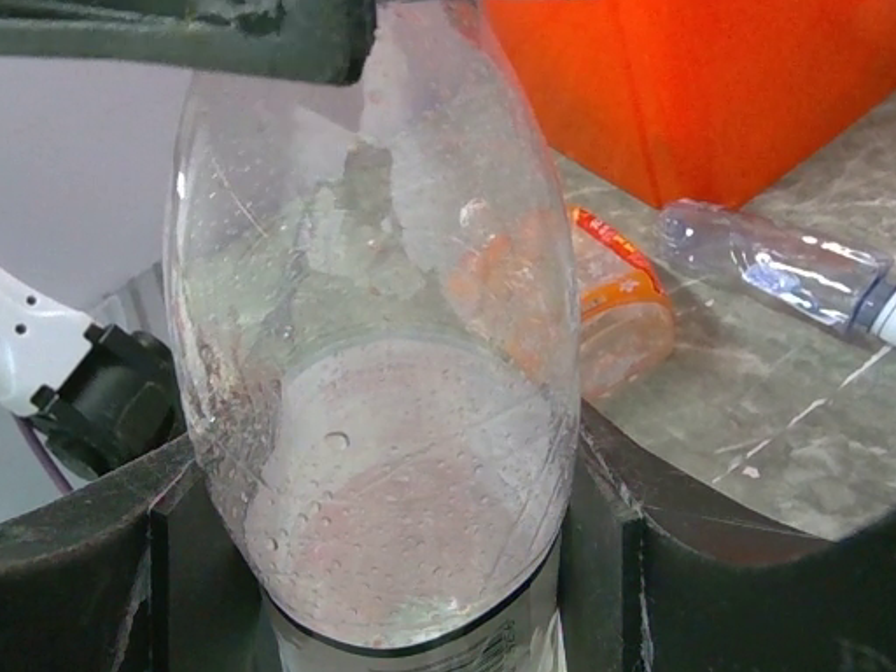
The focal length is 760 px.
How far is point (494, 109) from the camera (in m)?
0.091
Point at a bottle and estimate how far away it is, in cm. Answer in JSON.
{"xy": [812, 272], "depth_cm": 44.4}
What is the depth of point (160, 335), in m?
0.697
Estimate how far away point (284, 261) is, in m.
0.091
